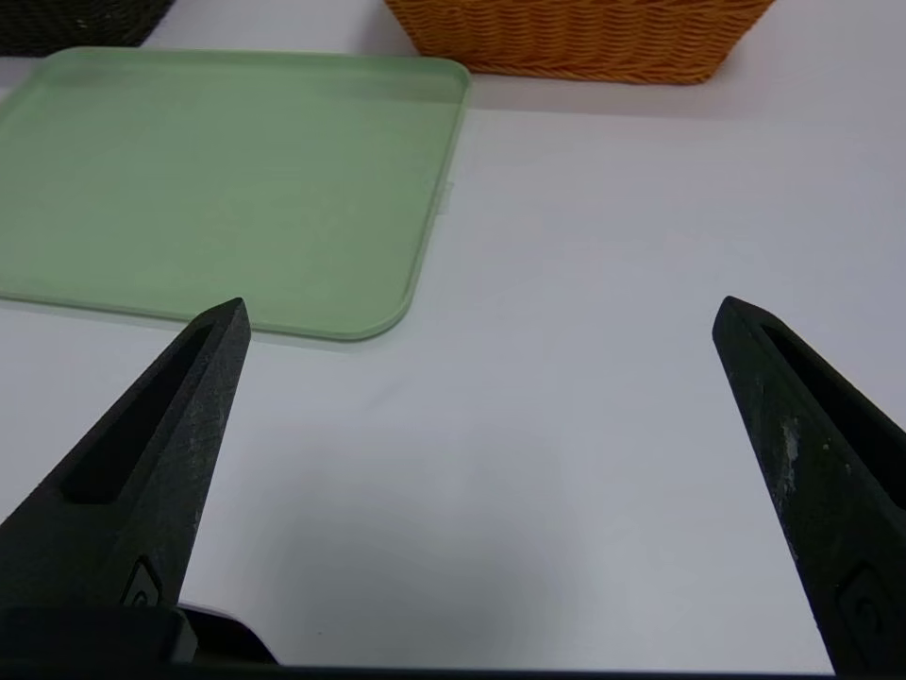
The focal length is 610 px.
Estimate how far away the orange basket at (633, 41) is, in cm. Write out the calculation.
Physical span ≈ 22.6 cm
Edges: (413, 42), (736, 42)
Apparent span = 736 - 413 = 323 px
Depth = focal length × physical span / apparent span = 610 × 22.6 / 323 = 42.7 cm
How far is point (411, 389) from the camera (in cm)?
32.2
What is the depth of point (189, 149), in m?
0.45
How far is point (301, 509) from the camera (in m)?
0.29
